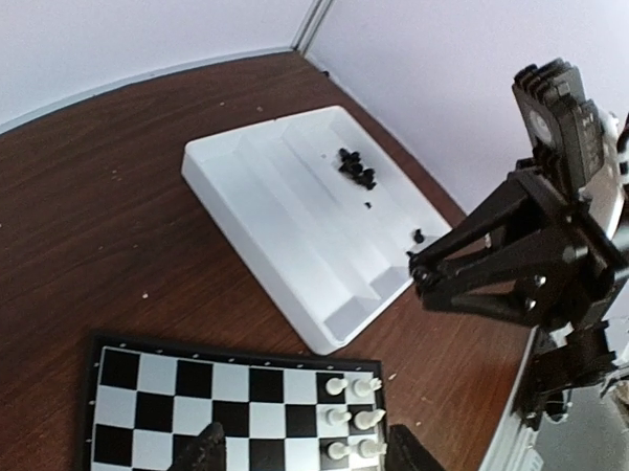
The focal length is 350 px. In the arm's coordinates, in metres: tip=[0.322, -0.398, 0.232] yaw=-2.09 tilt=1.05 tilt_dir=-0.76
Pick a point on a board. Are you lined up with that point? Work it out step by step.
Board: at (153, 395)
Where the gripper would land, going straight down: (204, 450)
Offset right in the image ≈ -0.049 m
Offset up in the image ≈ 0.040 m
Image right, in the arm's axes = (cos(yaw), sin(yaw)) = (cos(-2.09), sin(-2.09)) = (-0.496, -0.868)
Image up, in the arm's axes = (-sin(yaw), cos(yaw)) = (0.868, -0.496)
Move = offset right × image right + offset up × image up = -0.049 × (-0.496, -0.868) + 0.040 × (0.868, -0.496) = (0.059, 0.023) m
Target = tip + move = (0.322, -0.398) + (0.059, 0.023) = (0.381, -0.375) m
Distance to move = √(0.059² + 0.023²) = 0.063 m
Lined up (within 0.02 m)? 0.063 ≥ 0.02, so no
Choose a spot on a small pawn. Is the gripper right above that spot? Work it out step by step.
Small pawn: at (364, 419)
Where the gripper would land, going straight down: (204, 450)
Offset right in the image ≈ 0.140 m
Offset up in the image ≈ 0.036 m
Image right, in the arm's axes = (cos(yaw), sin(yaw)) = (cos(-2.09), sin(-2.09)) = (-0.496, -0.868)
Image up, in the arm's axes = (-sin(yaw), cos(yaw)) = (0.868, -0.496)
Move = offset right × image right + offset up × image up = 0.140 × (-0.496, -0.868) + 0.036 × (0.868, -0.496) = (-0.038, -0.139) m
Target = tip + move = (0.322, -0.398) + (-0.038, -0.139) = (0.284, -0.537) m
Distance to move = √((-0.038)² + (-0.139)²) = 0.144 m
Lined up (within 0.02 m)? 0.144 ≥ 0.02, so no
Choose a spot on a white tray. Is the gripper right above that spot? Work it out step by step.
White tray: at (328, 256)
Where the gripper would land, going straight down: (204, 450)
Offset right in the image ≈ 0.114 m
Offset up in the image ≈ 0.220 m
Image right, in the arm's axes = (cos(yaw), sin(yaw)) = (cos(-2.09), sin(-2.09)) = (-0.496, -0.868)
Image up, in the arm's axes = (-sin(yaw), cos(yaw)) = (0.868, -0.496)
Move = offset right × image right + offset up × image up = 0.114 × (-0.496, -0.868) + 0.220 × (0.868, -0.496) = (0.134, -0.208) m
Target = tip + move = (0.322, -0.398) + (0.134, -0.208) = (0.456, -0.606) m
Distance to move = √(0.134² + (-0.208)²) = 0.247 m
Lined up (within 0.02 m)? 0.247 ≥ 0.02, so no
